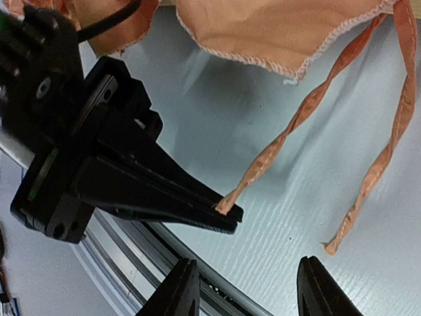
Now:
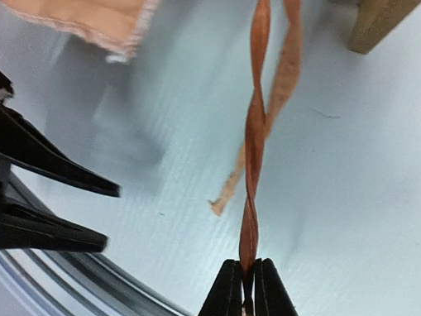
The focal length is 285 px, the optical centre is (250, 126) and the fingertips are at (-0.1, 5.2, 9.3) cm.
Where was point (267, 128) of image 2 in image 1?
[387, 159]
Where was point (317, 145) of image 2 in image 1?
out of view
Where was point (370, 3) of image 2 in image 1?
out of view
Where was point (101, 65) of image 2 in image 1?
[230, 90]
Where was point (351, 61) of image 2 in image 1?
out of view
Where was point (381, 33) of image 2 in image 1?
out of view
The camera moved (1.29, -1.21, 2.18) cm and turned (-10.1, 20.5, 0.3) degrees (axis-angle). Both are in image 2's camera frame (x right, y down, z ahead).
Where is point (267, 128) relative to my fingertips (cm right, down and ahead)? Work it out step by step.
Same point in image 1: (387, 159)
Lens distortion: too large to triangulate
Depth ≈ 14.7 cm
Right of the camera = (x - centre x) · depth / focal length = (267 - 250) · 14.7 / 285 = 0.9 cm
Down from the camera = (y - centre y) · depth / focal length = (128 - 126) · 14.7 / 285 = 0.1 cm
From the fingertips = (right, down, depth) - fingertips = (0.9, 0.1, 14.7) - (-0.1, 5.2, 9.3) = (1.0, -5.1, 5.4) cm
If I closed now, would that point be between the fingertips? no
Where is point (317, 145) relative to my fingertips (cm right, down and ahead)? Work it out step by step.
Same point in image 1: out of view, so can't triangulate
Depth ≈ 14.3 cm
Right of the camera = (x - centre x) · depth / focal length = (317 - 250) · 14.3 / 285 = 3.4 cm
Down from the camera = (y - centre y) · depth / focal length = (145 - 126) · 14.3 / 285 = 1.0 cm
From the fingertips = (right, down, depth) - fingertips = (3.4, 1.0, 14.3) - (-0.1, 5.2, 9.3) = (3.5, -4.2, 5.0) cm
If I closed now, would that point be between the fingertips? no
